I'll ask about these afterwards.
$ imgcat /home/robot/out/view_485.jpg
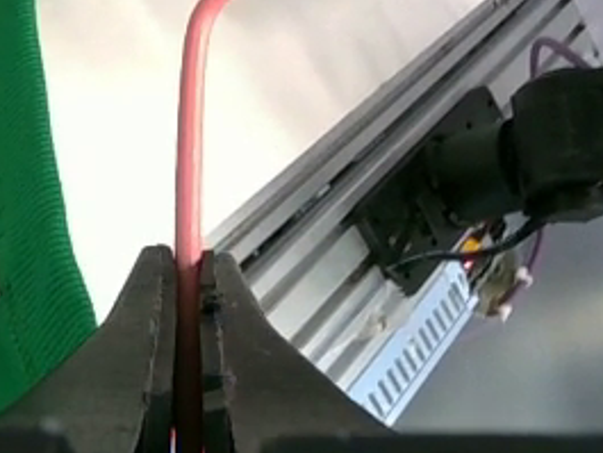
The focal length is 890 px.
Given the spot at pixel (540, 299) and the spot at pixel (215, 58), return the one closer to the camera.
the spot at pixel (215, 58)
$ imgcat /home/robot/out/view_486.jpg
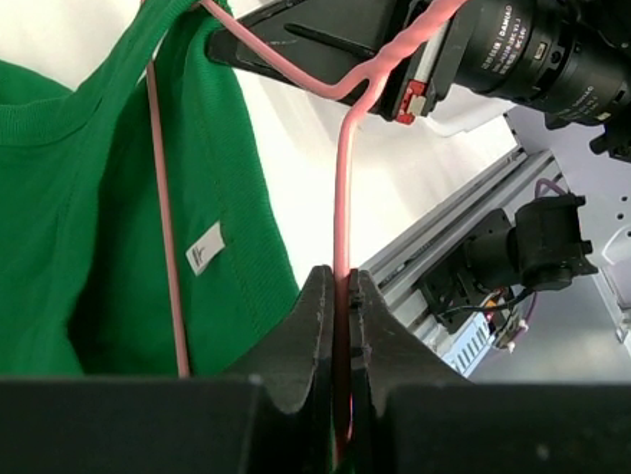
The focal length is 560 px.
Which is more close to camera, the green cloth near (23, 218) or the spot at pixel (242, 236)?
the spot at pixel (242, 236)
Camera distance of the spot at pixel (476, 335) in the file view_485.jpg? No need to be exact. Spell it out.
twenty-five inches
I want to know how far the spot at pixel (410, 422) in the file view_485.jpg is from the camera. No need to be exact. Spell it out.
twenty-three inches
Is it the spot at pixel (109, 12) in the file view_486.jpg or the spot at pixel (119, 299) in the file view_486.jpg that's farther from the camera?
the spot at pixel (109, 12) in the file view_486.jpg
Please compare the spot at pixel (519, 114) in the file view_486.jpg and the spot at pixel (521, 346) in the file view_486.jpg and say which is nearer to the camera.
the spot at pixel (521, 346) in the file view_486.jpg
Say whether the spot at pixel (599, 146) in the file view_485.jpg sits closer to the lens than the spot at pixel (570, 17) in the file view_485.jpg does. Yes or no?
yes
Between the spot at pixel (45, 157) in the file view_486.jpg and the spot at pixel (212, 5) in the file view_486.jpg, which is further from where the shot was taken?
the spot at pixel (45, 157) in the file view_486.jpg
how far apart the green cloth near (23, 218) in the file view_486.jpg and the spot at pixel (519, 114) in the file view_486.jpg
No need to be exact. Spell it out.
twenty-seven inches
